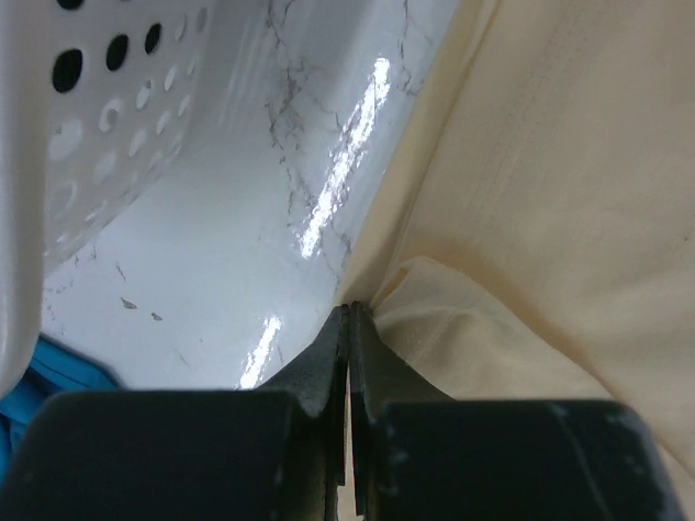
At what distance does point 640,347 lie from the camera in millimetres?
128

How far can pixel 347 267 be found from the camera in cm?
14.4

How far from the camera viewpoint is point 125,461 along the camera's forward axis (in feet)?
0.103

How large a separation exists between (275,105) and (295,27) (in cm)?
2.2

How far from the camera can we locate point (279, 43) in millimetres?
118

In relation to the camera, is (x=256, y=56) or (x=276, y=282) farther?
(x=276, y=282)

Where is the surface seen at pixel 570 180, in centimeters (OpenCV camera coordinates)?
(6.0, -2.1, 11.4)

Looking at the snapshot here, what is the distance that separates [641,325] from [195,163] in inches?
5.82

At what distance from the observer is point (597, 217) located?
0.381 ft

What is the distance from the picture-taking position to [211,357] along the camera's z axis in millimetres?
187

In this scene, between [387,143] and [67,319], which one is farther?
[67,319]

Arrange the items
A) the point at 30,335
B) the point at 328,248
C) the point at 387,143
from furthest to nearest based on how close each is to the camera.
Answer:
the point at 328,248 → the point at 387,143 → the point at 30,335

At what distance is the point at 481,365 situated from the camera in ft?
0.481

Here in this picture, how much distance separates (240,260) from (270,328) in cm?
3.0

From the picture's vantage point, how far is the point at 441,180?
0.402 ft

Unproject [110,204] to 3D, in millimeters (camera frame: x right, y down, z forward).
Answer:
(-55, -13, 101)

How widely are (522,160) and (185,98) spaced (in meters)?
0.091

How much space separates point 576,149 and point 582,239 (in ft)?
0.085

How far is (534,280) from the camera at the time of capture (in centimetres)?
12.9

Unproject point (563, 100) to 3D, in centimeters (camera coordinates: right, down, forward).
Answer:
(5.4, -4.0, 10.6)

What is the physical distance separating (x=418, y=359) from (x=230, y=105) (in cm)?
10.5

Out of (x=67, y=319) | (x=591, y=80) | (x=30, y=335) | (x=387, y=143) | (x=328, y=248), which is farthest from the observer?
(x=67, y=319)

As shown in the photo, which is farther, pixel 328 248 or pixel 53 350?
pixel 53 350
